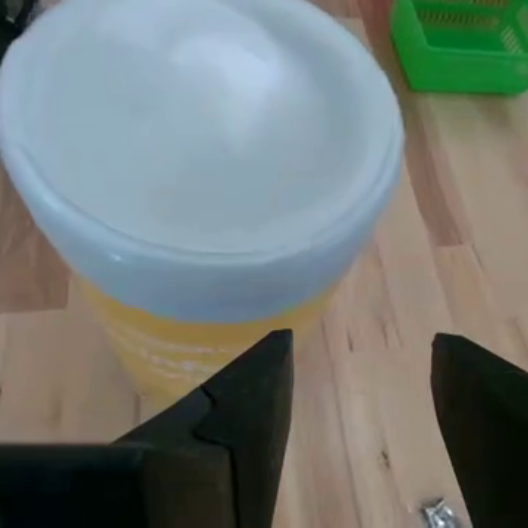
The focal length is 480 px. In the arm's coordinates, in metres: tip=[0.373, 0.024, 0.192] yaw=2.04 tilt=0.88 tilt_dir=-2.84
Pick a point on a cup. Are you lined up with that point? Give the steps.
Cup: pixel (201, 137)
Spot straight below the gripper: (267, 458)
Error right in the image ≈ -0.043 m
Error up in the image ≈ 0.051 m
Image right, in the arm's axes = (cos(yaw), sin(yaw)) = (cos(2.04), sin(2.04)) = (-0.452, 0.892)
Image up, in the arm's axes = (-sin(yaw), cos(yaw)) = (-0.892, -0.452)
Move = error right × image right + error up × image up = -0.043 × (-0.452, 0.892) + 0.051 × (-0.892, -0.452) = (-0.026, -0.061) m
Goal = tip + move = (0.373, 0.024) + (-0.026, -0.061) = (0.347, -0.037) m
Length of the move = √((-0.026)² + (-0.061)²) = 0.066 m
Lined up (within 0.02 m)? 0.066 ≥ 0.02, so no
